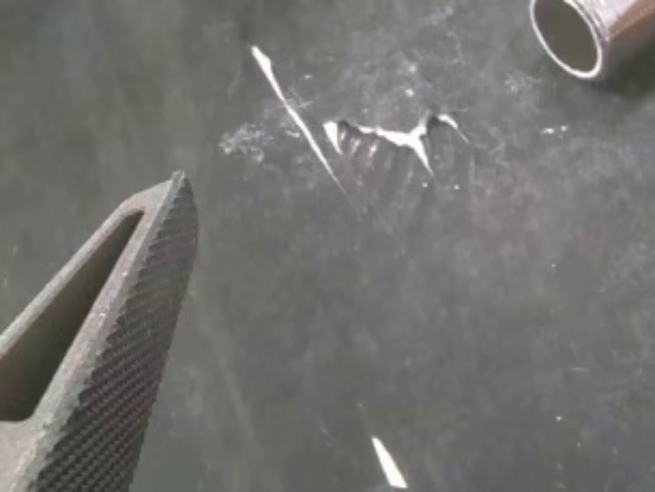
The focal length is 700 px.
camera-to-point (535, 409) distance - 246mm.
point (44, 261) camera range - 374mm.
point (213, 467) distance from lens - 292mm.
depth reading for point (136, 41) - 406mm.
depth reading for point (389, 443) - 265mm.
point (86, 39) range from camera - 424mm.
